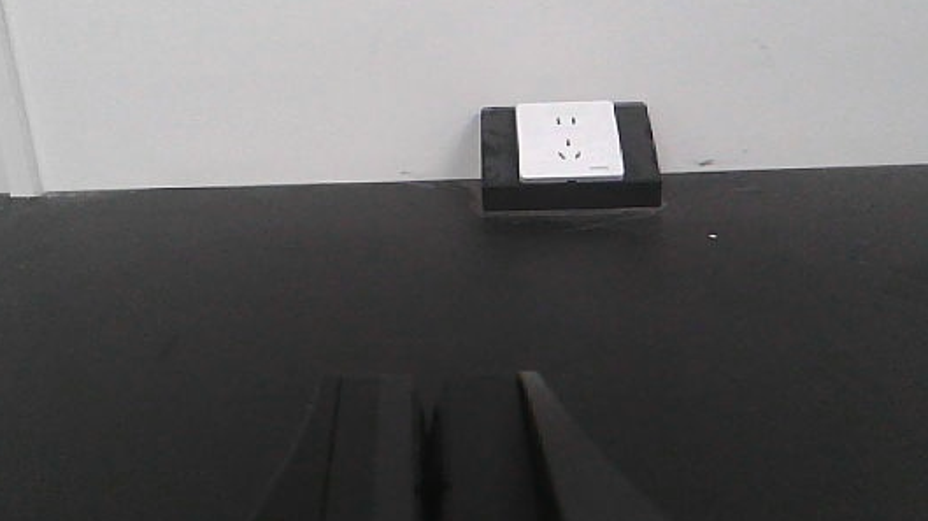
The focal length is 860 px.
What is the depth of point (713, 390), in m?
0.45
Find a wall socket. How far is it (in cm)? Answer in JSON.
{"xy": [567, 137], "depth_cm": 72.9}
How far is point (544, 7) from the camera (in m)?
0.75
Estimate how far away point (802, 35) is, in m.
0.76
